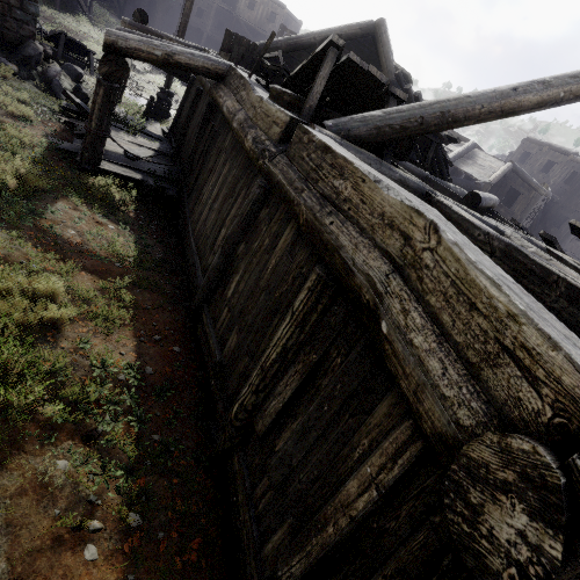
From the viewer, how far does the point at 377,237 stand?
9.43 feet

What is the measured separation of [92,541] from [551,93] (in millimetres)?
7749

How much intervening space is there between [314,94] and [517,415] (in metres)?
5.35

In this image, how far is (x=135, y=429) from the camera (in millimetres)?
3916

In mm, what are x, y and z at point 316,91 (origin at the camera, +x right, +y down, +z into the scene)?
(391, -2924, 5666)

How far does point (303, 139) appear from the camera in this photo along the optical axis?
4412 mm

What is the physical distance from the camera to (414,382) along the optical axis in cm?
210

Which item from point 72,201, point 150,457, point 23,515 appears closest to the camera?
point 23,515

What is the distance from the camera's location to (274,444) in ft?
11.0

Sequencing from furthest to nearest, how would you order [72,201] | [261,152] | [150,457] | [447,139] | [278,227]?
[447,139]
[72,201]
[261,152]
[278,227]
[150,457]

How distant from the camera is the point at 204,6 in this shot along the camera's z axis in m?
43.9

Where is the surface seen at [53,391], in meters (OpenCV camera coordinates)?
(-2.34, 1.02, 3.69)

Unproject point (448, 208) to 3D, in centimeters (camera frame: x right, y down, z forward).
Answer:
(220, -113, 518)

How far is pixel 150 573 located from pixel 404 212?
3.56 m

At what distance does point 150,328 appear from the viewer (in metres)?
5.37

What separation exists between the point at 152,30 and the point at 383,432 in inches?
512

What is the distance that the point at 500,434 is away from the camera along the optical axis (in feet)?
5.18

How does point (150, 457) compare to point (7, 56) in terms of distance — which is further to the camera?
point (7, 56)

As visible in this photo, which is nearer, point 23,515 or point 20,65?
point 23,515

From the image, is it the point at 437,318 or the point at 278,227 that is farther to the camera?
the point at 278,227

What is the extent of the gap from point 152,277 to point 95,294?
139cm

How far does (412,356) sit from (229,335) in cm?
313

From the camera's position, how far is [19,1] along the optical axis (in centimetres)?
1170
